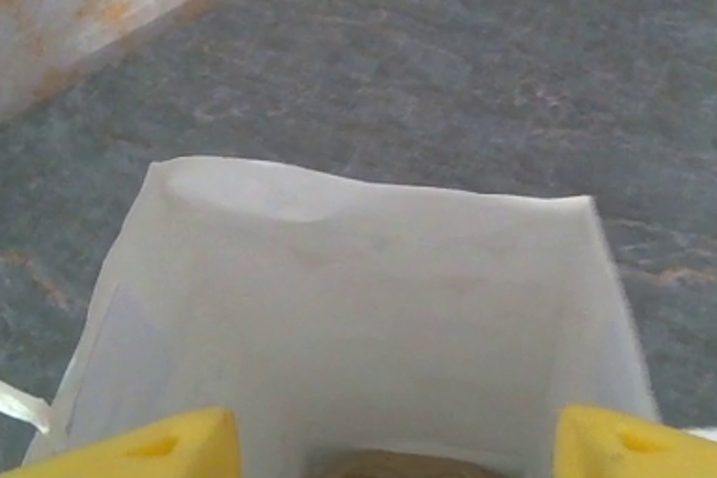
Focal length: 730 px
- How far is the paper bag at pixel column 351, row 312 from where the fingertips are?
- Distance is 147 millimeters.
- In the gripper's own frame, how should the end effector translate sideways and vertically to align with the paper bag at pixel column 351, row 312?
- Go 14 millimeters to the left and 75 millimeters down.
